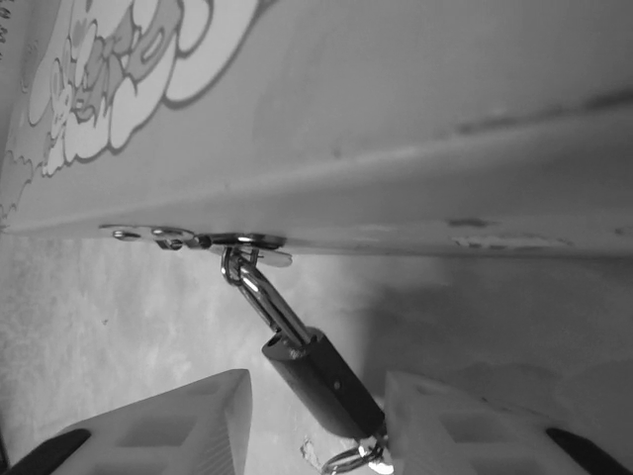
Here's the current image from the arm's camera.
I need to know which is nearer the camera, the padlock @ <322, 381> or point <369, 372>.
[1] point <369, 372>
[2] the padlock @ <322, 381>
[2] the padlock @ <322, 381>
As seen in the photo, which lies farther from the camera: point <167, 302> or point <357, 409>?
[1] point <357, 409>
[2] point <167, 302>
[2] point <167, 302>
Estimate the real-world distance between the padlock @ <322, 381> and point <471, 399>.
3.1 cm
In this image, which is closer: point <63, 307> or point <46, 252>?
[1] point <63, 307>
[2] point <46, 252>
[1] point <63, 307>
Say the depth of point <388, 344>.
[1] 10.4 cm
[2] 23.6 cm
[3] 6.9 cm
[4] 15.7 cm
[1] 10.4 cm
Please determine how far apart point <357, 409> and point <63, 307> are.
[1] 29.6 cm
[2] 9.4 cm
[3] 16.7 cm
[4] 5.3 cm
[1] 29.6 cm
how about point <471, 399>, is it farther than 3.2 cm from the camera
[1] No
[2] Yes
[2] Yes
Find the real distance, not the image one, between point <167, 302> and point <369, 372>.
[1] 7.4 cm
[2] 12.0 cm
[2] 12.0 cm
